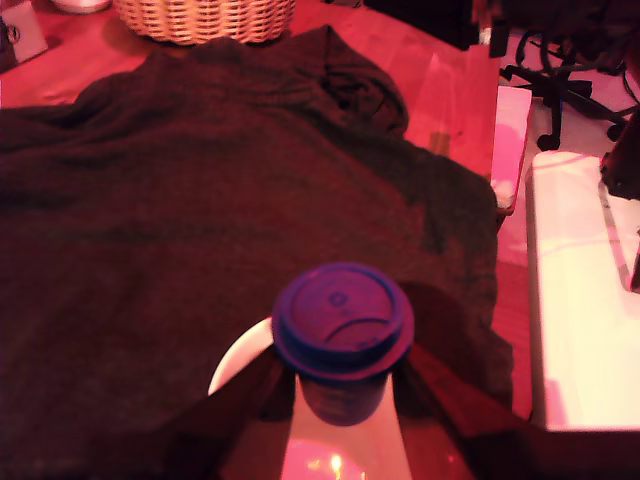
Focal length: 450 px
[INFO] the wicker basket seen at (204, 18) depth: 50.2cm
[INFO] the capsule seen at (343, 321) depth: 10.7cm
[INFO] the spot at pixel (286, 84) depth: 38.4cm
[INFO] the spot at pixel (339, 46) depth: 46.1cm
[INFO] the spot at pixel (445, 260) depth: 31.7cm
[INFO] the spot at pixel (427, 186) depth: 36.5cm
